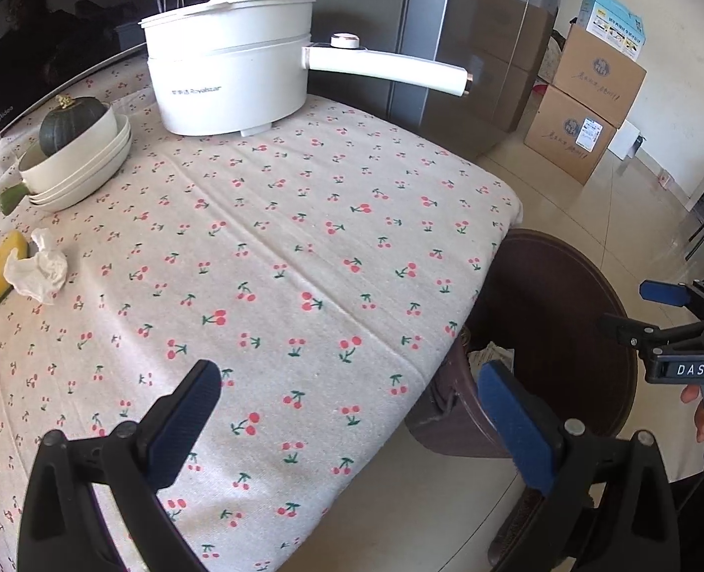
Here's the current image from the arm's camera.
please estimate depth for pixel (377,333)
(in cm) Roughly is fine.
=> Approximately 19 cm
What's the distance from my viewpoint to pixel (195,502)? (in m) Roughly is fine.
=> Approximately 0.13 m
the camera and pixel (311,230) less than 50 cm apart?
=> Yes
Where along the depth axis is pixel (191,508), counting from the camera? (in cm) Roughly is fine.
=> Approximately 12 cm
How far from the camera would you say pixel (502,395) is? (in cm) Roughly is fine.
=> Approximately 9 cm
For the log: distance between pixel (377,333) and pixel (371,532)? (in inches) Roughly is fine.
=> Approximately 15 in
